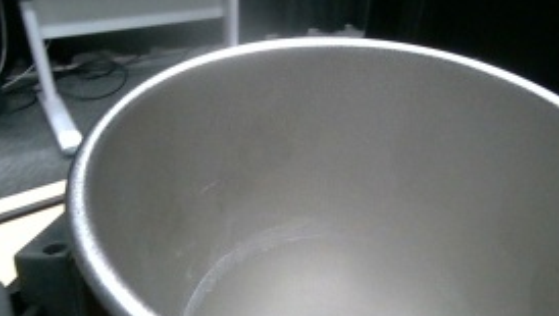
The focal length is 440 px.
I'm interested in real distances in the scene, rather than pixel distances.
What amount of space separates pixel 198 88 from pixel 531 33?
4.234ft

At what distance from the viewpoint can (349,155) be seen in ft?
0.34

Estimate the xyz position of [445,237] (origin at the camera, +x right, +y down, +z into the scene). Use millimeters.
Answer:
(38, 18, 100)

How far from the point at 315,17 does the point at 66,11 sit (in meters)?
1.29

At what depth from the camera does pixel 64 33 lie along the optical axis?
5.082ft

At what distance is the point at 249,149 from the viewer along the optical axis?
98mm

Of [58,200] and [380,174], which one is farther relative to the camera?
[58,200]

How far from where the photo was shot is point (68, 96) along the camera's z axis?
66.70 inches

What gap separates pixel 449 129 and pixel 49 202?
31.8 cm

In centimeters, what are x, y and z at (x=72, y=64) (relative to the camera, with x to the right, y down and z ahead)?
(-87.7, -39.8, 191.1)

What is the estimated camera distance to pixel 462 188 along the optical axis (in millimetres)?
93

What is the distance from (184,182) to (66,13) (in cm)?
167.5

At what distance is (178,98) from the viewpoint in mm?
82

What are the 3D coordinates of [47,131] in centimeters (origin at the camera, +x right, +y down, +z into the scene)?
(-77.3, -8.8, 150.6)

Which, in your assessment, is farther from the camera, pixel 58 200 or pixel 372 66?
pixel 58 200

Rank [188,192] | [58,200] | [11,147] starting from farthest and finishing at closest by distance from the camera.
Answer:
[11,147] > [58,200] > [188,192]

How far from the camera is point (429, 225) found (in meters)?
0.10

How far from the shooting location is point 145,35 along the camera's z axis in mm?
2066

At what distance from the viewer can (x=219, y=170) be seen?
0.313 feet

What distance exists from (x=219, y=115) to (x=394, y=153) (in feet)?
0.13

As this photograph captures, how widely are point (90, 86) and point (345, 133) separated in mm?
1848

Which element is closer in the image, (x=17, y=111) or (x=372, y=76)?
(x=372, y=76)

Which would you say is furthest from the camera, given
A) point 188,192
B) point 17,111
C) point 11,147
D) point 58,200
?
point 17,111
